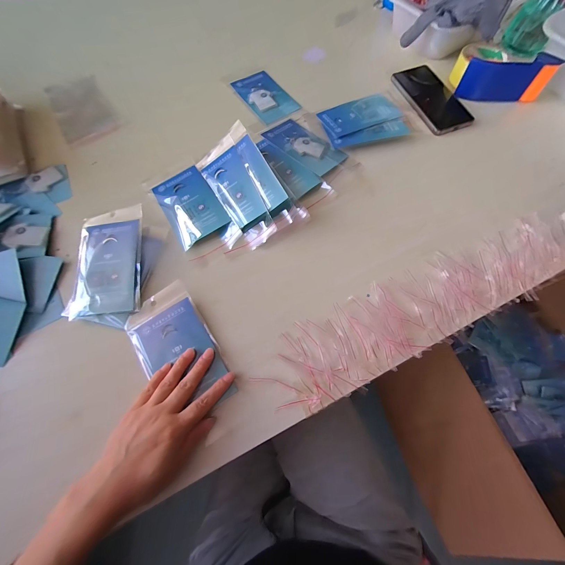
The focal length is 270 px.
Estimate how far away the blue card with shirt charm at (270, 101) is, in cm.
51.3
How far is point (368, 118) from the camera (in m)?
0.468
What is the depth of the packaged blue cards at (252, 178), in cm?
40.6
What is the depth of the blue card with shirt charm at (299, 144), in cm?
44.8
